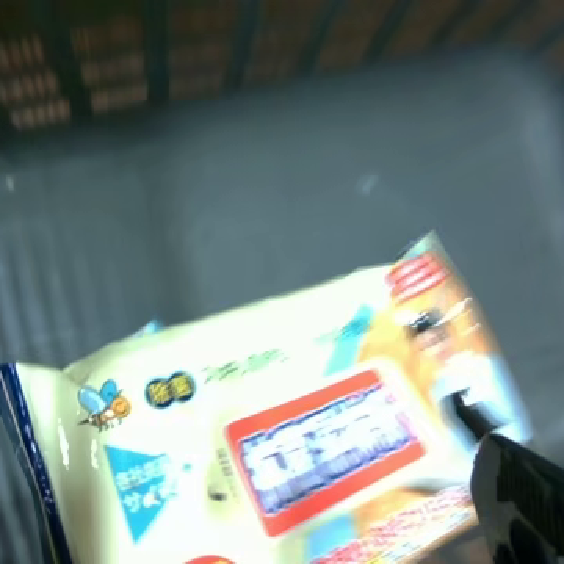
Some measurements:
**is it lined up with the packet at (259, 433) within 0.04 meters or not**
No.

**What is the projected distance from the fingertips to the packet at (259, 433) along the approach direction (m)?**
0.088 meters.

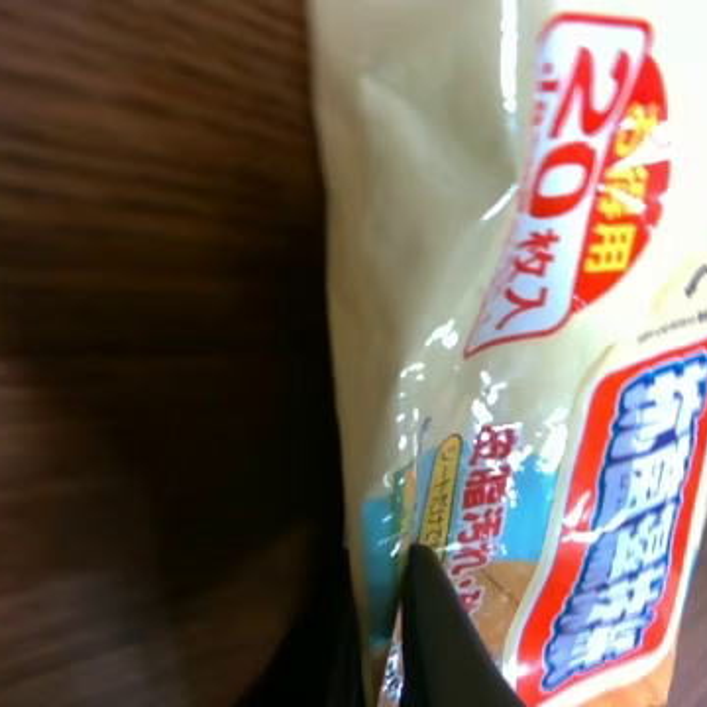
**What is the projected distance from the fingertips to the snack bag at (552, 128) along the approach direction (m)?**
0.023 meters.

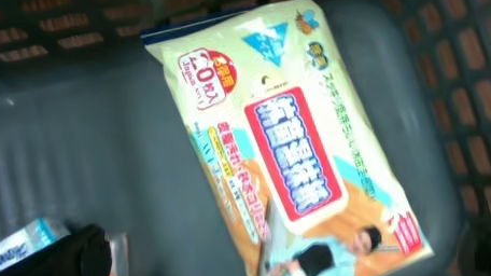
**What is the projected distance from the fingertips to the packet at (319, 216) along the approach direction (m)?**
0.111 meters.

